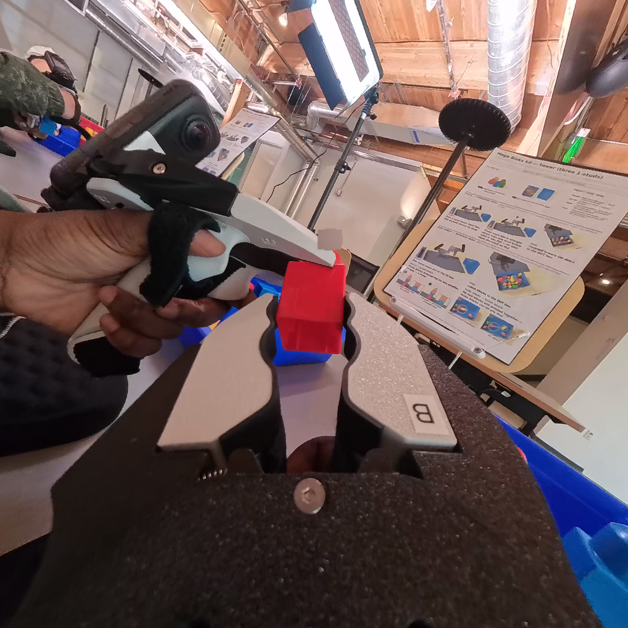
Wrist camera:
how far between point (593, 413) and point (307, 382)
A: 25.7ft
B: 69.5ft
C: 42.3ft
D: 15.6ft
D
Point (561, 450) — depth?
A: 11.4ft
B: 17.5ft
A
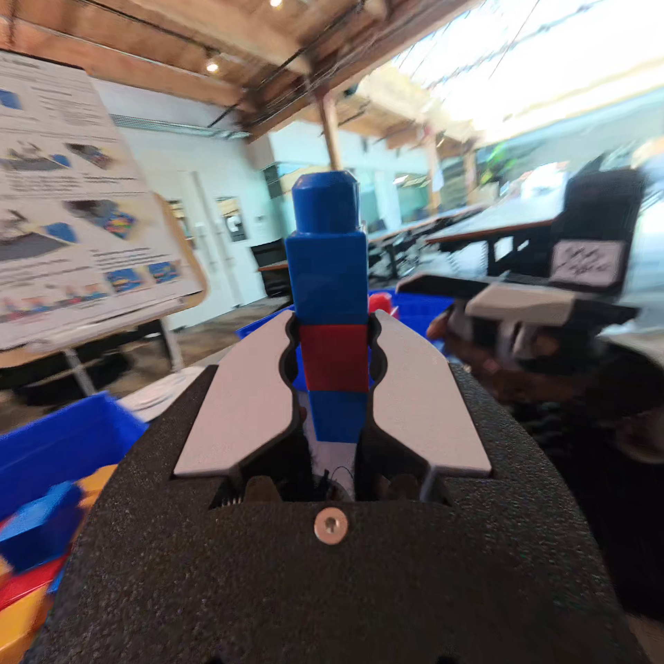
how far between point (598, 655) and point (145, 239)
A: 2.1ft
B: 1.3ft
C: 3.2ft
A
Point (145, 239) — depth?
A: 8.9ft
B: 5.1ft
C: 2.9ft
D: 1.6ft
D
